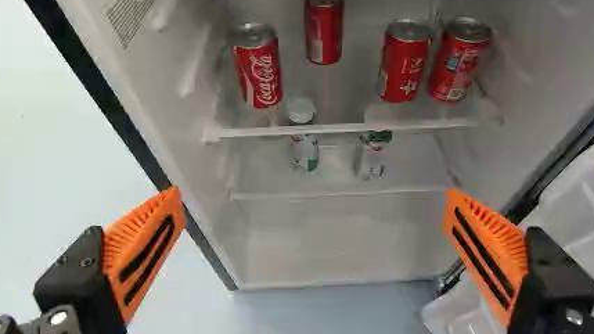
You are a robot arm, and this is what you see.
the lone can located at (258, 68) actual length:
11.1 centimeters
breadth of the lone can located at (258, 68):
5.5 centimeters
depth to the lone can located at (258, 68):
40.7 centimeters
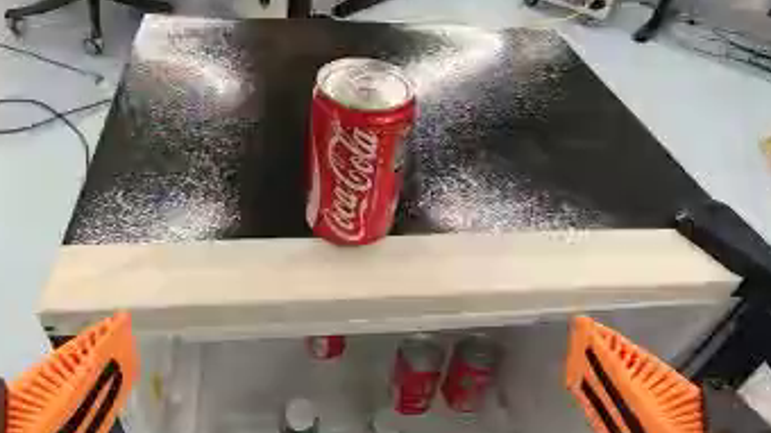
the red can located at (359, 150) actual length:
10.8 centimeters
breadth of the red can located at (359, 150):
5.2 centimeters
depth to the red can located at (359, 150):
29.6 centimeters
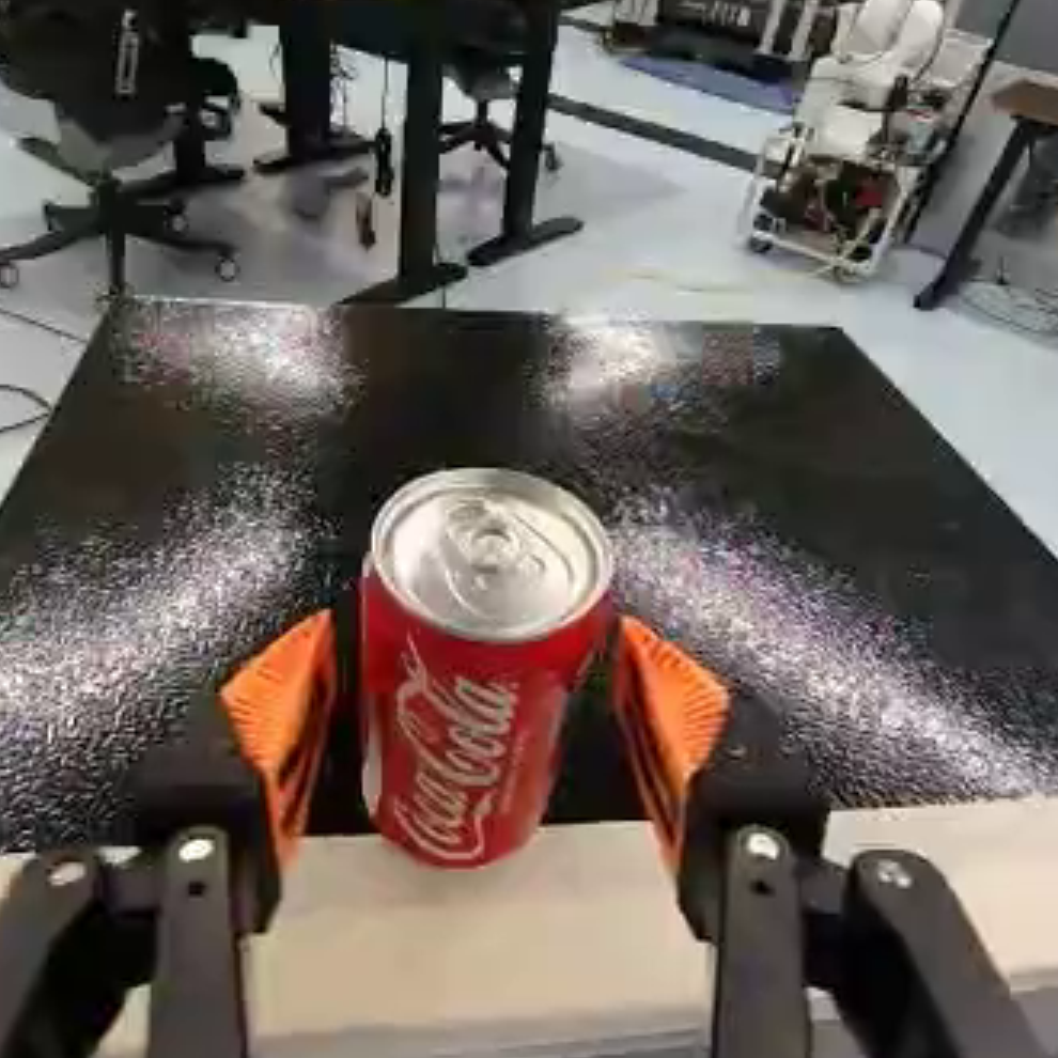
depth to the fridge located at (799, 636):
30.2 centimeters
